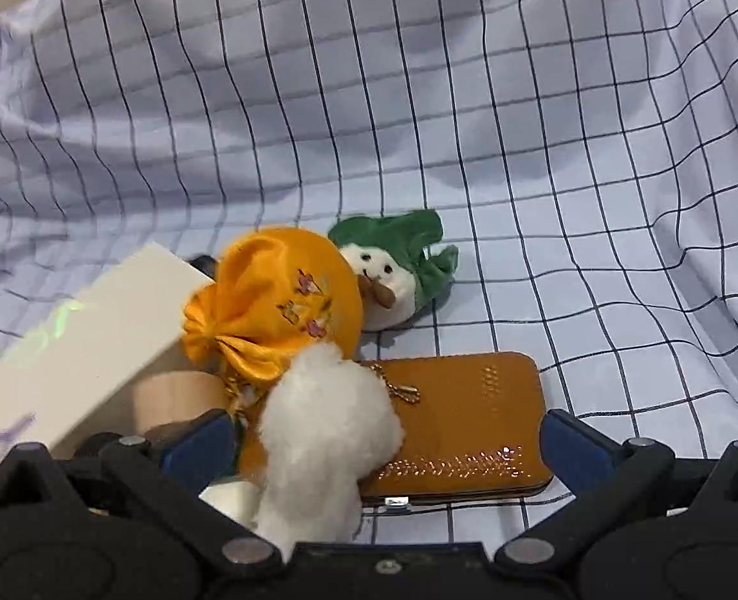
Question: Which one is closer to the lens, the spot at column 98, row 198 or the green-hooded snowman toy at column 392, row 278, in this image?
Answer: the green-hooded snowman toy at column 392, row 278

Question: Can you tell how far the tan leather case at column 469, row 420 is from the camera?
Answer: 222 mm

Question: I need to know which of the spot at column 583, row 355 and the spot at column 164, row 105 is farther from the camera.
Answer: the spot at column 164, row 105

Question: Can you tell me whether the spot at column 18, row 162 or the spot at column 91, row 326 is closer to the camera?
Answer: the spot at column 91, row 326

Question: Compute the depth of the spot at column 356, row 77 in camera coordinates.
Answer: 351 mm

